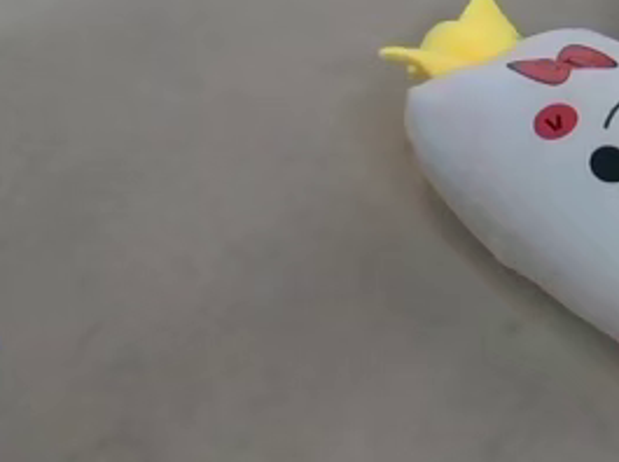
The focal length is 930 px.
From the viewpoint of this photo, the chicken at (601, 176) is 0.205 meters away.
From the viewpoint of this photo, the spot at pixel (491, 332) is 0.221 meters away.
From the viewpoint of this photo, the spot at pixel (468, 344) is 0.218 meters away.
From the viewpoint of this photo, the spot at pixel (456, 369) is 0.213 meters away.
